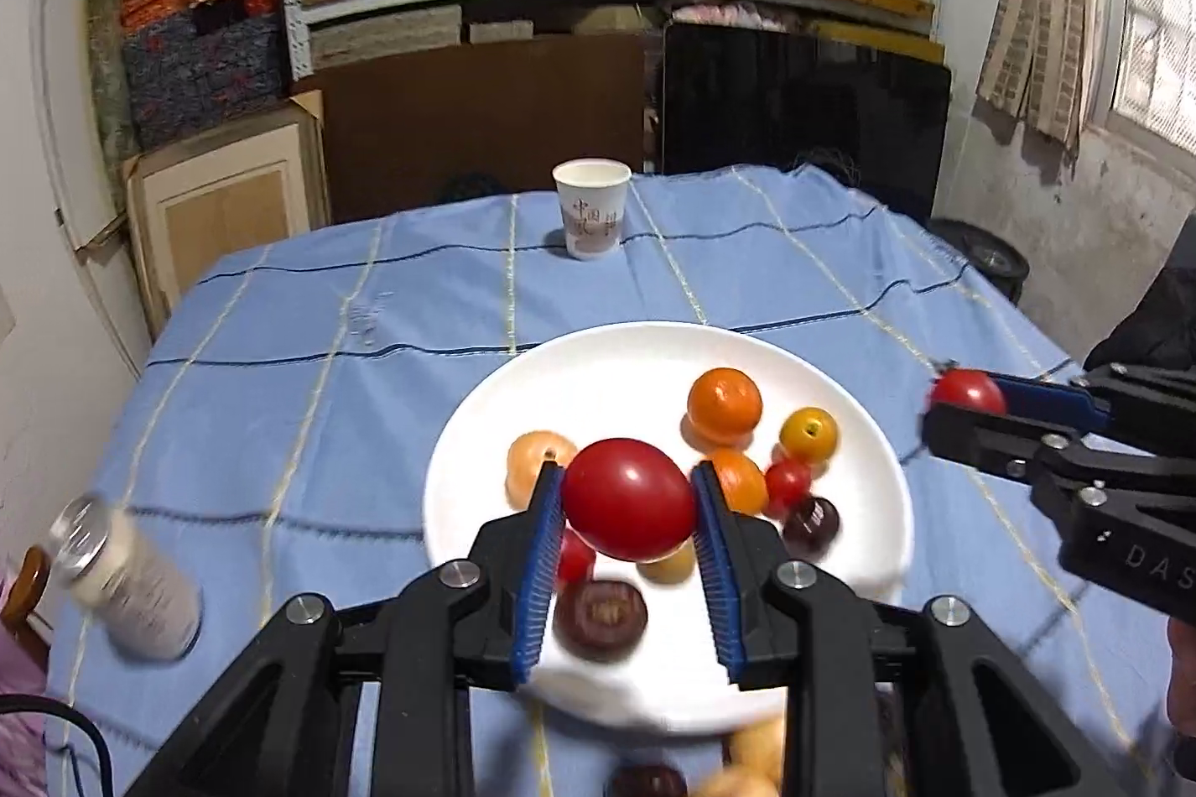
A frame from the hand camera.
Question: If you crop this photo from the bottom edge upward, is the dark fruit at <600, 618> the last of the two to be cut away, compared with the paper cup? Return JSON.
Answer: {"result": "no"}

Question: Would placing the red tomato at <630, 499> require more free space than placing the paper cup? Return JSON.
Answer: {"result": "no"}

Question: In a smallest-to-largest lineup, would putting the red tomato at <630, 499> before the paper cup be a mistake? Return JSON.
Answer: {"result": "no"}

